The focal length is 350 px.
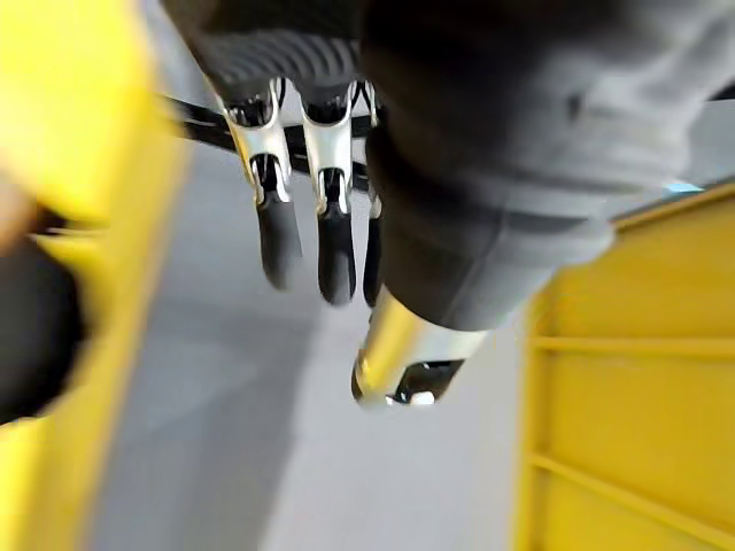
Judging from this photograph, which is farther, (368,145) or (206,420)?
(206,420)

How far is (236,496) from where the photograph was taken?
69.6 cm

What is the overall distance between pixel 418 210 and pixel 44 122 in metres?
0.250

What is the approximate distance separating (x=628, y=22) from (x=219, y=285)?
2.577 ft

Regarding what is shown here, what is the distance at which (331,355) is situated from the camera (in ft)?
2.643

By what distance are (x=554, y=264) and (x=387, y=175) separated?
3.9 centimetres

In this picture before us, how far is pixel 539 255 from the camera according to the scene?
69 mm

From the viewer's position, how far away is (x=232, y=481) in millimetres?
697

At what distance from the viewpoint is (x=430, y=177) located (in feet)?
0.213

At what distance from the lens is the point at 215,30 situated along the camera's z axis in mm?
77

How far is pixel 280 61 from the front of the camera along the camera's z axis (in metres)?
0.087

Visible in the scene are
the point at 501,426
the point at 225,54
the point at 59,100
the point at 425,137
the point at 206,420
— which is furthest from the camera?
the point at 501,426

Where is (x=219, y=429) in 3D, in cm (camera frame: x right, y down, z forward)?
(-31.8, 29.4, 70.1)

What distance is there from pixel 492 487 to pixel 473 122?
3.517 ft

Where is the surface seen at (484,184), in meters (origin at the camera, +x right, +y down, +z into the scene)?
(0.019, -0.018, 0.061)

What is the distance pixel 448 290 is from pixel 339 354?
29.80 inches

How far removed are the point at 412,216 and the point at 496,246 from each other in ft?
0.057

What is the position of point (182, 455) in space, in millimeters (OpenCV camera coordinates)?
(-378, 331, 672)

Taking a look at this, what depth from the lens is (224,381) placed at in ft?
2.349

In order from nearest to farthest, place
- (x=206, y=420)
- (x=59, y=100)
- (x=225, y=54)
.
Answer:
(x=225, y=54) → (x=59, y=100) → (x=206, y=420)

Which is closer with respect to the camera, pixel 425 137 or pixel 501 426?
pixel 425 137

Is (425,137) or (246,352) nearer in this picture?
(425,137)

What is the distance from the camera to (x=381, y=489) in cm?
80.9
